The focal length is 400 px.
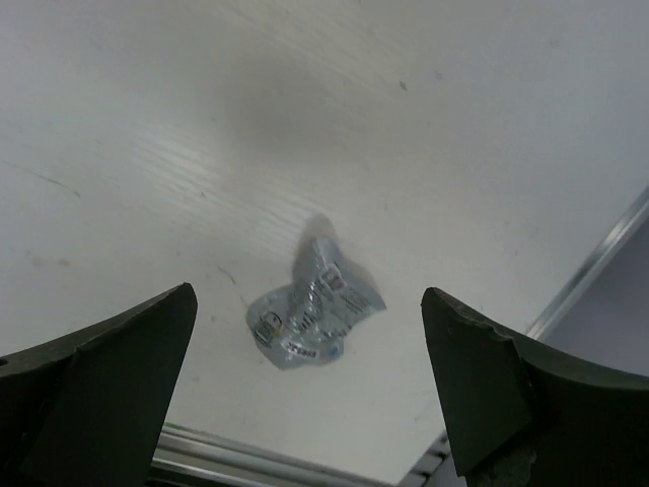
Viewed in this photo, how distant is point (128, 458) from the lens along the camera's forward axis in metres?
0.101

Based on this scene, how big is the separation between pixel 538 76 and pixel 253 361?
27.1 cm

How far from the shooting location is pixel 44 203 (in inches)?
9.19

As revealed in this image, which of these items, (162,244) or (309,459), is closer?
(162,244)

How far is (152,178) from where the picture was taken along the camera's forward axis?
0.235 m

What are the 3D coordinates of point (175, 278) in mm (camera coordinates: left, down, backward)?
(99, 19, -264)

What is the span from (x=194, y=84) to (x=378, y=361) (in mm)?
234

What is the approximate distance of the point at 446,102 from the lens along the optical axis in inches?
9.33

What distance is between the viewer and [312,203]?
0.831 feet

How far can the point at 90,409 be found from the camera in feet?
0.276

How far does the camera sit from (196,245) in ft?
0.840

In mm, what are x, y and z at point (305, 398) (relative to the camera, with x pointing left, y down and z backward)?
(16, 121, -323)

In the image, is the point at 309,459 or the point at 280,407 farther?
the point at 309,459

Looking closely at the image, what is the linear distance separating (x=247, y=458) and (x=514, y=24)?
0.376 meters

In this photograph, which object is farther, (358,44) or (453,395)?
(358,44)

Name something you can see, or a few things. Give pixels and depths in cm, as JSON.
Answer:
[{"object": "silver-grey crinkly wrapped sweet", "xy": [309, 320], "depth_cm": 26.0}]

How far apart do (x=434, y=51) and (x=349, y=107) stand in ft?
0.186

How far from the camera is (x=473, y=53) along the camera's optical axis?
227 millimetres
